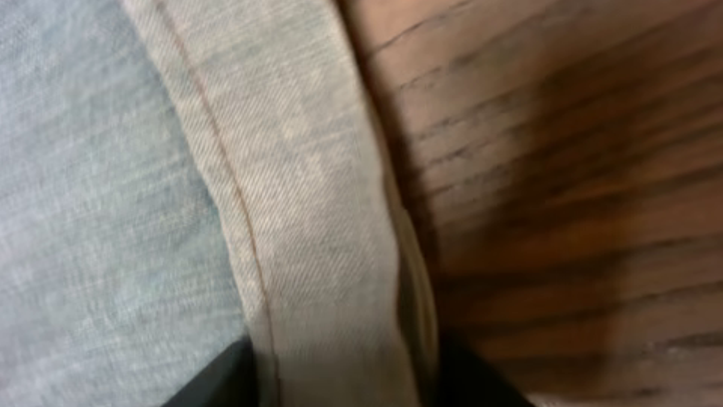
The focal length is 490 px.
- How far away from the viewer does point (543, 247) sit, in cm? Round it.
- ~9 cm
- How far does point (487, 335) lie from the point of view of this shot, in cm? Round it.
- ~10 cm
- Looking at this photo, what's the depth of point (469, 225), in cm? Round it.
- ~9 cm
